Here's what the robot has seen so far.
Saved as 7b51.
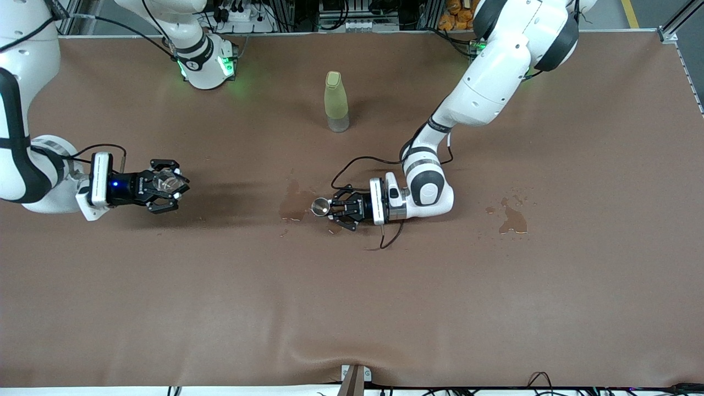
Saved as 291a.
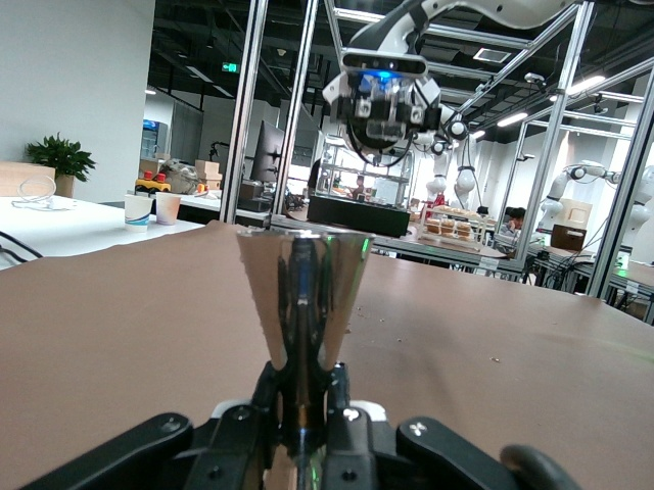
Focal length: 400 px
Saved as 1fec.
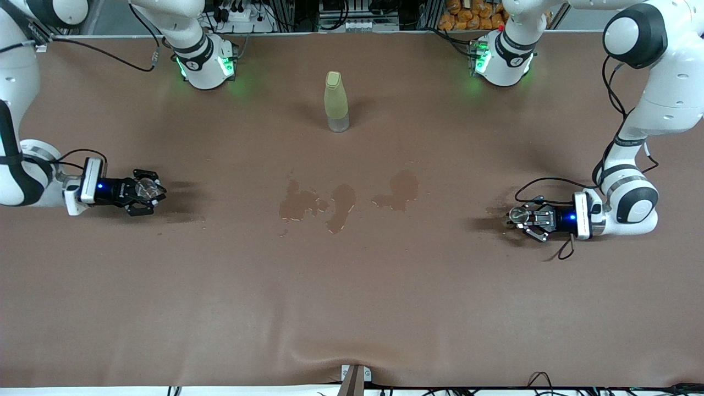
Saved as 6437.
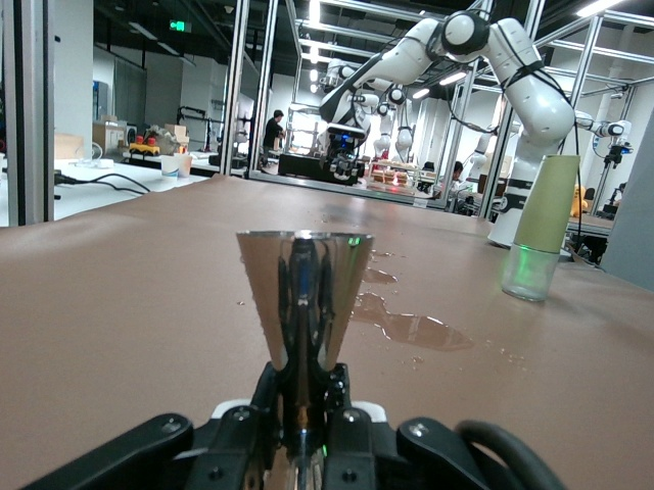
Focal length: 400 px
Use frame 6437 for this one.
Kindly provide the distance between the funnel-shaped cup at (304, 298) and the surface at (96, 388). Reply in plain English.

234mm or so.

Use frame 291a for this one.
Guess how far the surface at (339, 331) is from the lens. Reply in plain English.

Roughly 114mm.

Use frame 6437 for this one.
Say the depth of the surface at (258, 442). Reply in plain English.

The camera is 111mm from the surface at (258, 442).

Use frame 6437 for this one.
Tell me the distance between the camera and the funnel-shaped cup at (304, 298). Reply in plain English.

I'd estimate 109mm.

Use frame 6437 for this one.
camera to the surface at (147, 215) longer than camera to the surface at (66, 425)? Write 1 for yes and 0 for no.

1

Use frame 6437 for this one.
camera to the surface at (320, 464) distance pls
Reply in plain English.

It's 123mm away.

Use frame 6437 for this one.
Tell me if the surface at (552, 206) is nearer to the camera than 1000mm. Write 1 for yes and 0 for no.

1

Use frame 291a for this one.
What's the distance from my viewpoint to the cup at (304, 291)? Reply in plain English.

Its depth is about 105mm.

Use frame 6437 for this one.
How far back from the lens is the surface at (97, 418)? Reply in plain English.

Approximately 242mm.

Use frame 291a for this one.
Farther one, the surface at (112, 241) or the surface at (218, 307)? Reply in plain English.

It's the surface at (112, 241).

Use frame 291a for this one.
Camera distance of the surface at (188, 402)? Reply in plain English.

I'd estimate 316mm.

